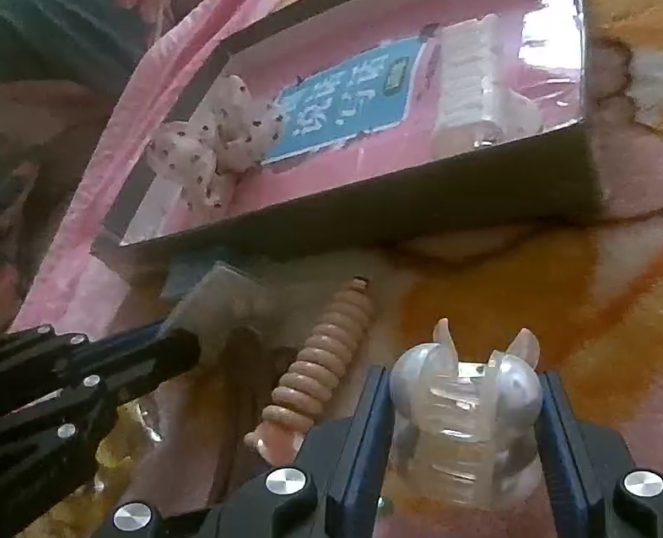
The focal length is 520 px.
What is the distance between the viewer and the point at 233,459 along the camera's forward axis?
0.613 feet

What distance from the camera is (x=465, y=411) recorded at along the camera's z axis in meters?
0.105

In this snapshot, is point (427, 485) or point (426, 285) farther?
point (426, 285)

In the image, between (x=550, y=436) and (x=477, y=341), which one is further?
(x=477, y=341)

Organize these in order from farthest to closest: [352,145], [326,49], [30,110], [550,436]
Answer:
[30,110] > [326,49] > [352,145] > [550,436]

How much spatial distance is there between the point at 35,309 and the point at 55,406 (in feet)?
1.220

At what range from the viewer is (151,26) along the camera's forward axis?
60.7cm

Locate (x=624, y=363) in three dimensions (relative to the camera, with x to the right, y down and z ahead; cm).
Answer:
(8.3, 2.8, 13.0)

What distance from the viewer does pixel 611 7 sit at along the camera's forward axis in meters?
0.219

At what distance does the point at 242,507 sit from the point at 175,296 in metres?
0.184

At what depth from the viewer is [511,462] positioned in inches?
4.07

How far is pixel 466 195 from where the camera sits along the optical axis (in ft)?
0.571

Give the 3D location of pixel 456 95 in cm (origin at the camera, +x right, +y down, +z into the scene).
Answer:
(4.4, -6.4, 18.0)

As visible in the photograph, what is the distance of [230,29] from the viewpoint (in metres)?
0.564

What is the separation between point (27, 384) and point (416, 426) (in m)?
0.176

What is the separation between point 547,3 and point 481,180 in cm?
15.7

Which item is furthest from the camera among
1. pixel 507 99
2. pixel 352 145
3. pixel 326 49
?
pixel 326 49

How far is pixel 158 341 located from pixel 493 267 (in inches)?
5.23

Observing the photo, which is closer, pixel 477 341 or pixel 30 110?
pixel 477 341

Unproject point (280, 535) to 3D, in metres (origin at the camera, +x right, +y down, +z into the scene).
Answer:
(-0.010, 0.039, 0.070)

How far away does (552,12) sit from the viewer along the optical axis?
0.778ft

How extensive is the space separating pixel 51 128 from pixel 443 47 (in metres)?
0.627

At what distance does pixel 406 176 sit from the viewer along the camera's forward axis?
173 millimetres
